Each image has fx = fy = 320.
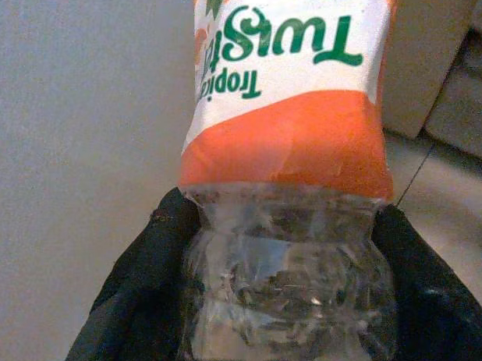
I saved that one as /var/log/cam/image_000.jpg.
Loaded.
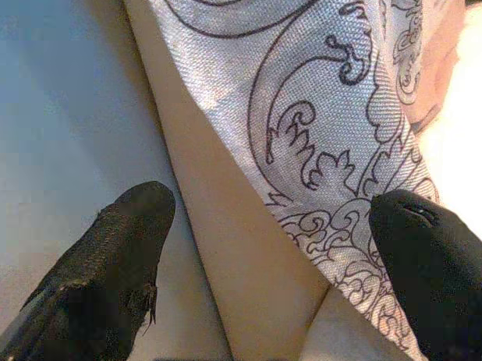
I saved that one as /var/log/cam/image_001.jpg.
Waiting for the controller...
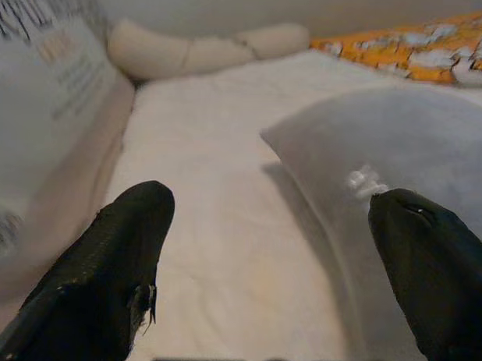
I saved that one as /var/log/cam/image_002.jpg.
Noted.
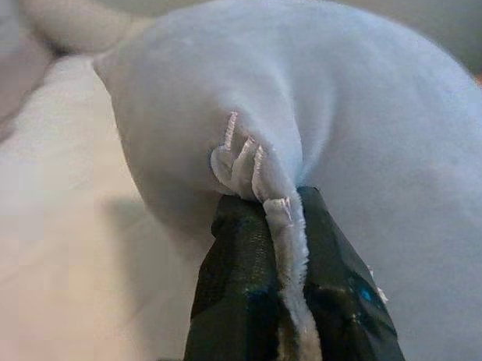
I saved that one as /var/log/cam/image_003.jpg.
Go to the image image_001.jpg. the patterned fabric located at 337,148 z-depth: 12.6 centimeters
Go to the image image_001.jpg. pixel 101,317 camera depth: 6.4 centimeters
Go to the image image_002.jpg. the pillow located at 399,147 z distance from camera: 27.5 centimeters
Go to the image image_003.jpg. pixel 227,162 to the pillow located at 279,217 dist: 2.1 centimeters
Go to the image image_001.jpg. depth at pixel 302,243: 14.8 centimeters
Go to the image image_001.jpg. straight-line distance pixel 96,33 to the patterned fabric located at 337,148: 17.6 centimeters
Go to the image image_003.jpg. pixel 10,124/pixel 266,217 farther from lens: pixel 10,124
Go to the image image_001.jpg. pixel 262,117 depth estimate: 12.0 centimeters
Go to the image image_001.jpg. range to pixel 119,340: 7.0 centimeters
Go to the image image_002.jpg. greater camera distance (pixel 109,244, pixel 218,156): pixel 218,156
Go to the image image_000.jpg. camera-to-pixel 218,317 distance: 6.6 centimeters
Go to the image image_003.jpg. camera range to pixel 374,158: 11.0 centimeters
